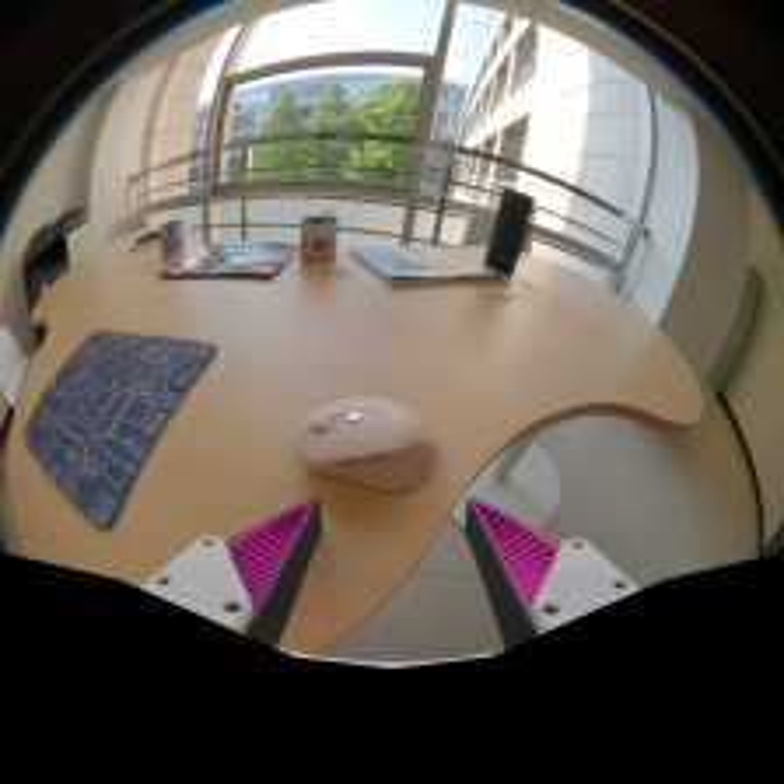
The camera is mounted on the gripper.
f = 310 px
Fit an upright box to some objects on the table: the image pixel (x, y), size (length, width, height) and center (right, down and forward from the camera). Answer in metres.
beige computer mouse: [376, 442]; [0.104, 0.061, 0.038]; [-0.017, 0.039, 0.231] m

